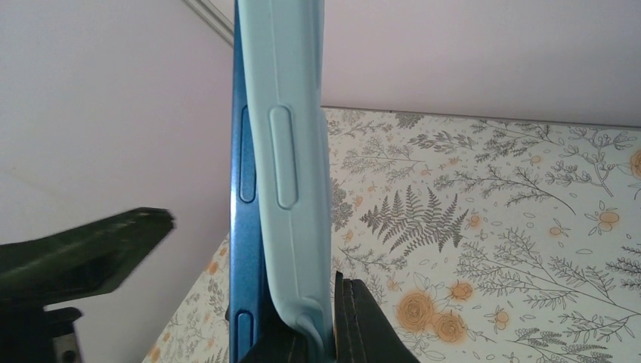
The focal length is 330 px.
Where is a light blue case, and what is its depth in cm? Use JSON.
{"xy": [281, 23], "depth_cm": 5.2}
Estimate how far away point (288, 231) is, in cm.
6.0
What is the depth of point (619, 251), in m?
0.274
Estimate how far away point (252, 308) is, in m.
0.069
